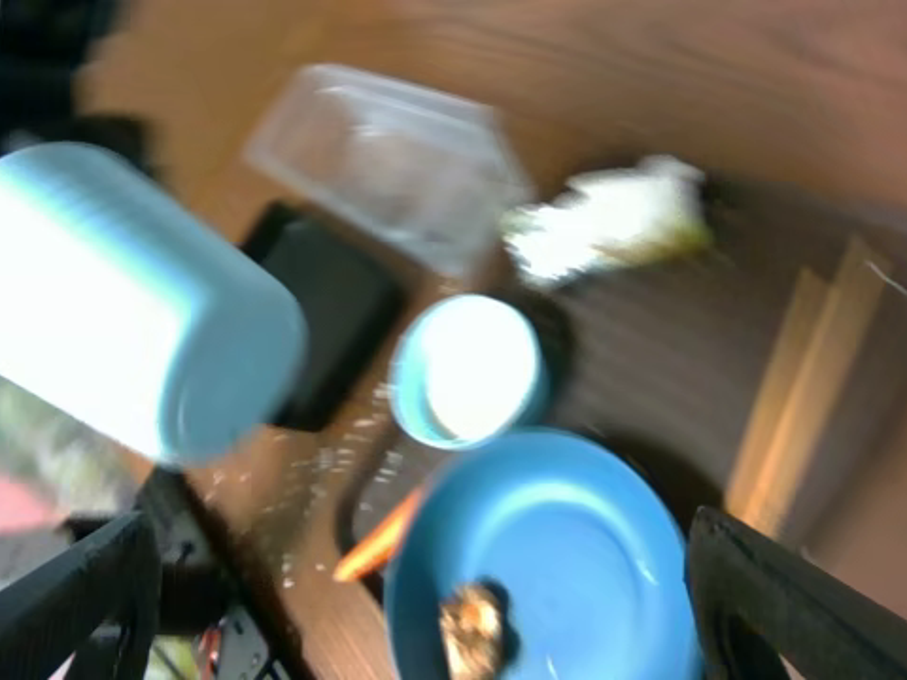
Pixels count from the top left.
**Question:** If a banner gradually covered the image from the bottom up, which of the light-blue cup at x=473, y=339 or the carrot would be hidden first?
**Answer:** the carrot

**Question:** If you cropped rows off the top of the photo one at a time, which of the carrot or the light-blue cup would disappear first?
**Answer:** the light-blue cup

